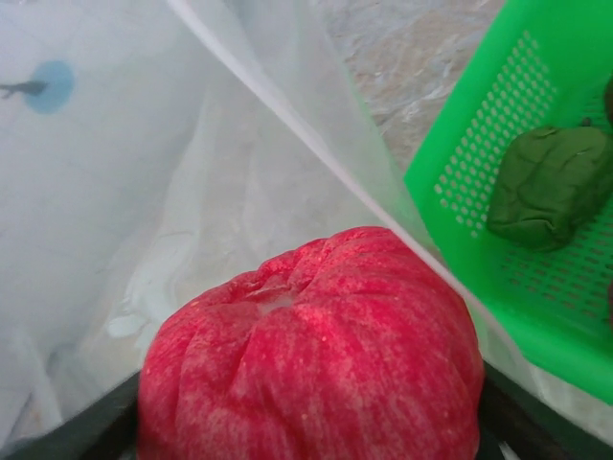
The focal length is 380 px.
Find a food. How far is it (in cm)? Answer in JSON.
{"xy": [335, 352], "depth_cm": 6.5}
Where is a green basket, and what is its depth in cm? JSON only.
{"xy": [539, 69], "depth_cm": 27.0}
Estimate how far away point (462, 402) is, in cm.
6.5
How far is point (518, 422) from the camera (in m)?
0.062
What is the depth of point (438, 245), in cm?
24.7
